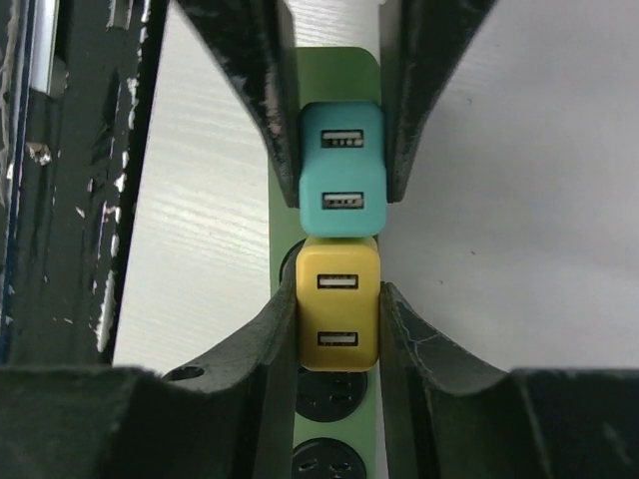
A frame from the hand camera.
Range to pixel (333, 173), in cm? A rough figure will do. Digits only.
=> 12
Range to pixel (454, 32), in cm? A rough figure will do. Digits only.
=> 9
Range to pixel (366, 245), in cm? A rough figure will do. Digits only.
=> 13
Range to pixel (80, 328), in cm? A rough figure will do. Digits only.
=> 25
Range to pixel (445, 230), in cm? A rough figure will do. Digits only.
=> 21
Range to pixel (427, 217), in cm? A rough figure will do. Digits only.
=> 21
